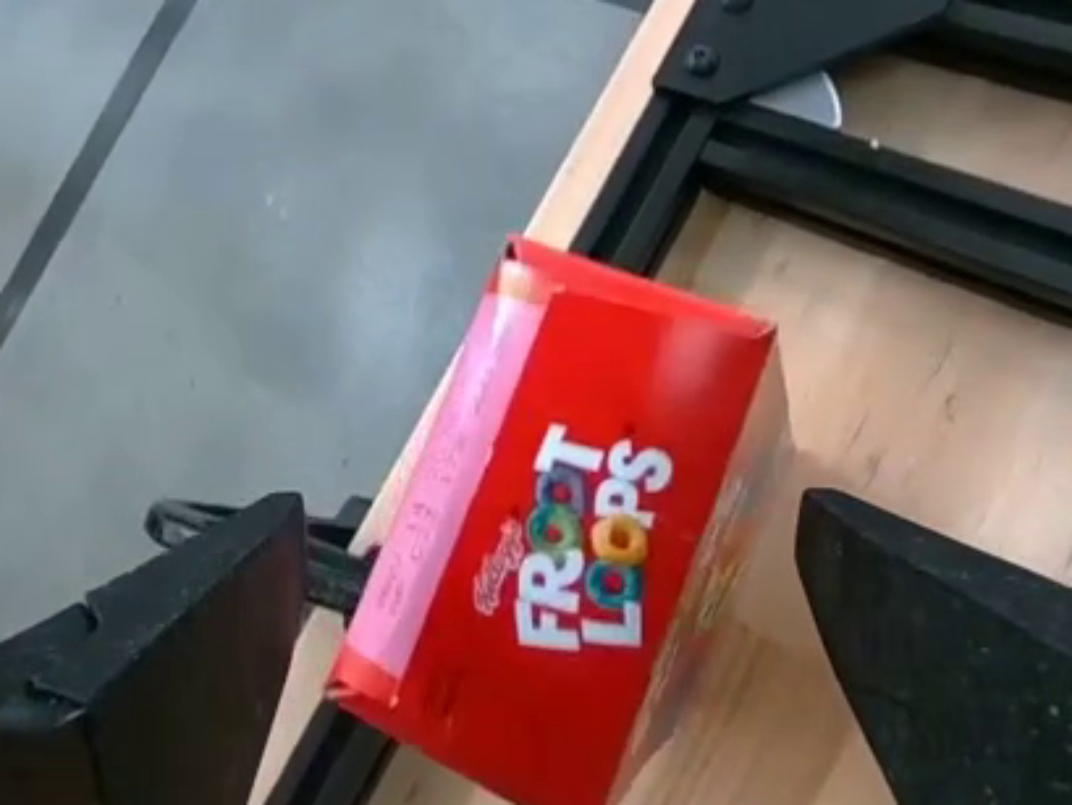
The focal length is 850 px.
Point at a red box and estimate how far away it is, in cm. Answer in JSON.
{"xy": [606, 447], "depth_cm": 11.7}
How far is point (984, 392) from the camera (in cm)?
21.0
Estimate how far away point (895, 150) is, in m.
0.211
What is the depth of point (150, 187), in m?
1.514
